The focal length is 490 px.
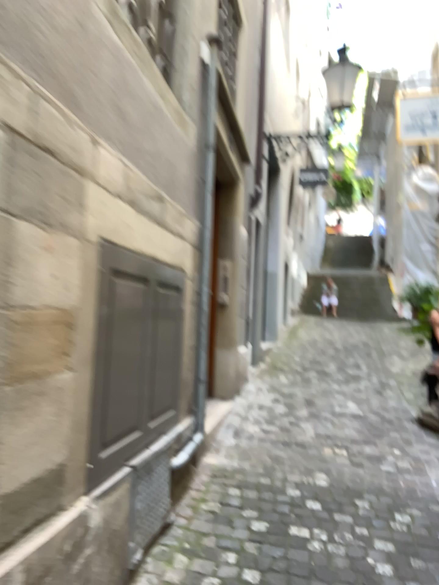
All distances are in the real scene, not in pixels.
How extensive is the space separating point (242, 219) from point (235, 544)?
3.29 m

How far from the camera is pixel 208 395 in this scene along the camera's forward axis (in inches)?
182

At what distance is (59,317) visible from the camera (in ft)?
4.76

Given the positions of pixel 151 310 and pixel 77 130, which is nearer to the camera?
pixel 77 130

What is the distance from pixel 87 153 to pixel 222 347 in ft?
10.9

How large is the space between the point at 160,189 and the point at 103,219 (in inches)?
28.4

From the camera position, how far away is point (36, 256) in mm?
1322

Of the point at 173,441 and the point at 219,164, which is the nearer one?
the point at 173,441

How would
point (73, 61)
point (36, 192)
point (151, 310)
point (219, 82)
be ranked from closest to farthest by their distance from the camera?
point (36, 192)
point (73, 61)
point (151, 310)
point (219, 82)

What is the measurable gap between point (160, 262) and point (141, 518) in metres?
1.16

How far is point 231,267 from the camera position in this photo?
4.89m

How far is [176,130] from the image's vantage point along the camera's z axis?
106 inches

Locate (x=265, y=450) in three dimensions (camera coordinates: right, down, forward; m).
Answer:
(0.31, 1.12, 3.47)

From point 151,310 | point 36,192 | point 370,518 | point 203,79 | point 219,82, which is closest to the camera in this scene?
point 36,192

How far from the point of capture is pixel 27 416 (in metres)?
1.31

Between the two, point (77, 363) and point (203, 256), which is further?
point (203, 256)

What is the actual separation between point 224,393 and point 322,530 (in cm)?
234

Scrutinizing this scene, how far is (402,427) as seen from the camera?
4168mm

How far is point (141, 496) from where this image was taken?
2.11 metres

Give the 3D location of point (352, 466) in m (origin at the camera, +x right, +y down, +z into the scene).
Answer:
(0.87, 1.16, 3.26)

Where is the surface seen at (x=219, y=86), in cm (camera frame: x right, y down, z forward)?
(-1, -152, 368)

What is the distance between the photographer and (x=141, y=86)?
2.13 metres

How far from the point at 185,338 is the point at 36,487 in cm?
159
